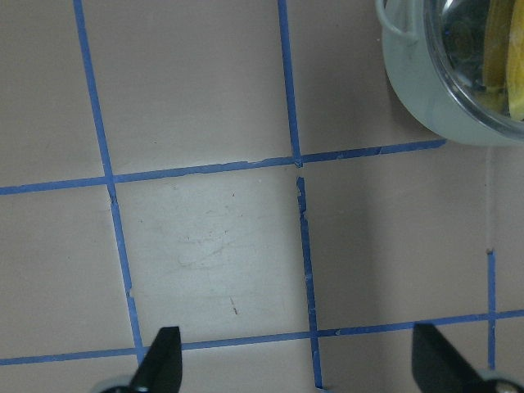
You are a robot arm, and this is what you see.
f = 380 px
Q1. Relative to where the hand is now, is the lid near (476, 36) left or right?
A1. right

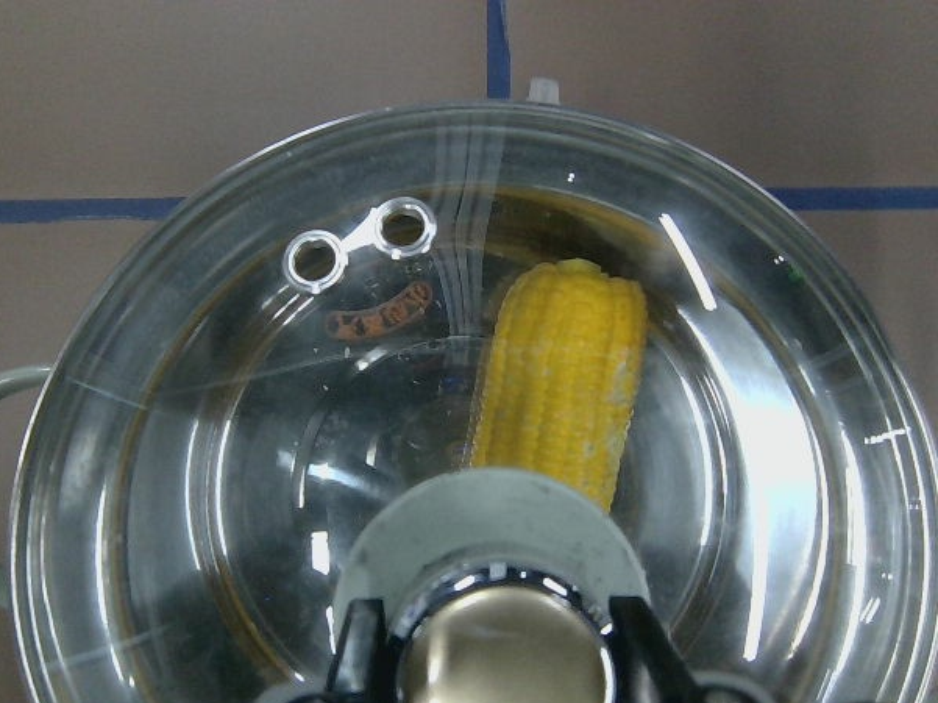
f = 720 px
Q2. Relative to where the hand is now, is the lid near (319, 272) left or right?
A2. left

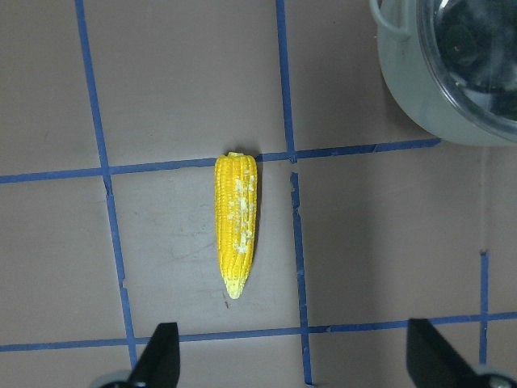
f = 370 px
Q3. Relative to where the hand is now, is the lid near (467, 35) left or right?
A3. right

